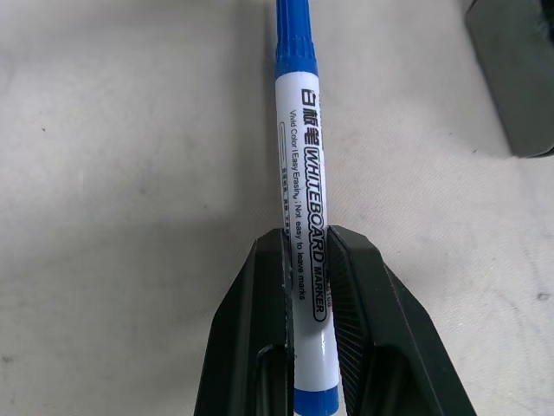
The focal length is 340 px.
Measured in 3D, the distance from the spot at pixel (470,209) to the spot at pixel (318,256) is 6.3cm.
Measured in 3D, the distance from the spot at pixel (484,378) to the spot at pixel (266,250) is 9.0cm.
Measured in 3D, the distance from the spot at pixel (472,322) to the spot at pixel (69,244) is 13.0cm.
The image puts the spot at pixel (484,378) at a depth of 11.2cm.
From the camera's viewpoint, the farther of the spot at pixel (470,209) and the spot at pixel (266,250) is the spot at pixel (470,209).
